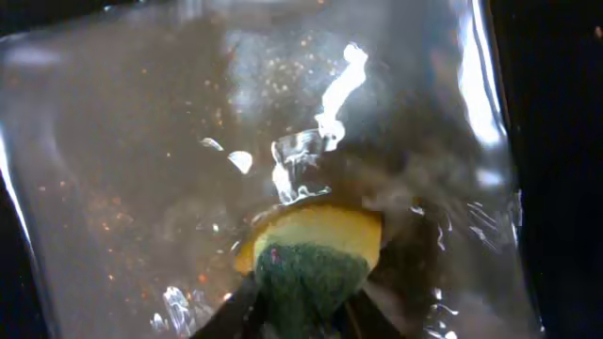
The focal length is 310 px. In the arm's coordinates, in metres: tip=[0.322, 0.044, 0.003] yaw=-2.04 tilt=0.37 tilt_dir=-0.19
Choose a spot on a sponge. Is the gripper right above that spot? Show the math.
Sponge: at (316, 247)
Where the gripper would land: (298, 280)
Error right in the picture ≈ 0.006 m
Error up in the picture ≈ 0.015 m
Picture right, in the arm's axes = (cos(yaw), sin(yaw)) = (cos(-2.04), sin(-2.04)) = (-0.452, -0.892)
Picture up, in the arm's axes = (-sin(yaw), cos(yaw)) = (0.892, -0.452)
Move = error right × picture right + error up × picture up = 0.006 × (-0.452, -0.892) + 0.015 × (0.892, -0.452) = (0.011, -0.012) m
New position = tip + move = (0.322, 0.044) + (0.011, -0.012) = (0.333, 0.032) m
Distance to move = √(0.011² + (-0.012)²) = 0.016 m
Lined up (within 0.02 m)? 0.016 < 0.02, so yes
